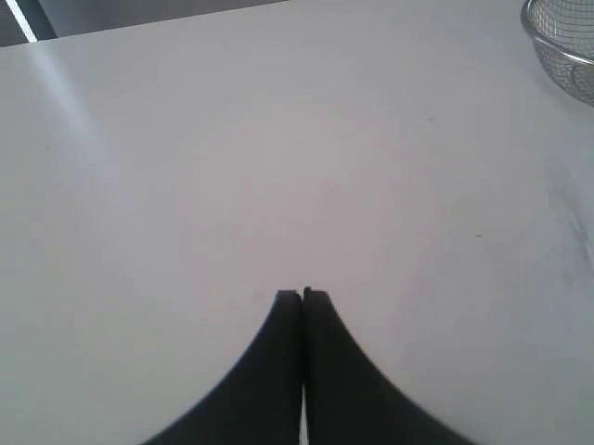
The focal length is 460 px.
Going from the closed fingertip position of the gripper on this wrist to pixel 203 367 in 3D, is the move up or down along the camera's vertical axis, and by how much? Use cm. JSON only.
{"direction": "down", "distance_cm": 5.6}

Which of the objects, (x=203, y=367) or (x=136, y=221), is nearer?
(x=203, y=367)

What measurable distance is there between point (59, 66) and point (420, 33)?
0.45 m

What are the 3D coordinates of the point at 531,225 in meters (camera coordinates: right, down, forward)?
(0.150, 0.015, 0.294)

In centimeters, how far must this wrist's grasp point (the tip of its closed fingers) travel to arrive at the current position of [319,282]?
16.1

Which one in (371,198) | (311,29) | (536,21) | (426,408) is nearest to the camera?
(426,408)

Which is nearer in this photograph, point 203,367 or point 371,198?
point 203,367

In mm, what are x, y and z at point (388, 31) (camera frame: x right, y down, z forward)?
(109, -200, 541)

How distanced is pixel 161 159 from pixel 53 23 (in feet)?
2.79

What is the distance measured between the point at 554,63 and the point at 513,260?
17.8 cm

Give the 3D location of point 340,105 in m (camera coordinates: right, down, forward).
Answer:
(0.042, -0.092, 0.433)

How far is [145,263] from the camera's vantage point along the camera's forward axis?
1.011 feet

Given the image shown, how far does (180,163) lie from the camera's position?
39.2 cm

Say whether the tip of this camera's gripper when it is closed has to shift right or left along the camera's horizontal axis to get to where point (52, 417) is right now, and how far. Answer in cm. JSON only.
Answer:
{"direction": "left", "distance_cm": 12.5}

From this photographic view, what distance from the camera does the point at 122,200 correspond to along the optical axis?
1.192ft

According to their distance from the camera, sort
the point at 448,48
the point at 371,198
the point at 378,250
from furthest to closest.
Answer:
the point at 448,48, the point at 371,198, the point at 378,250

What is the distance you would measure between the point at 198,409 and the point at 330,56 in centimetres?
49.0

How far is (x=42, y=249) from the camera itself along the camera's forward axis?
33.1 centimetres

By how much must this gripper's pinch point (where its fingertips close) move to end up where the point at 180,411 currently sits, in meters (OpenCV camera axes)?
(-0.059, 0.072, 0.109)

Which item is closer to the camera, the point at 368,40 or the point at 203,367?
the point at 203,367

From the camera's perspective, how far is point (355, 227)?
311 millimetres

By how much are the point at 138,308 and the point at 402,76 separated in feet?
1.08

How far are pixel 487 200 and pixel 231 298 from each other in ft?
0.61

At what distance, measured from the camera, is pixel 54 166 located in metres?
0.41

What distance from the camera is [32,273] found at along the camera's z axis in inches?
12.36

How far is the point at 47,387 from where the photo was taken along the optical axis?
0.25 m

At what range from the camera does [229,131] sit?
0.42m
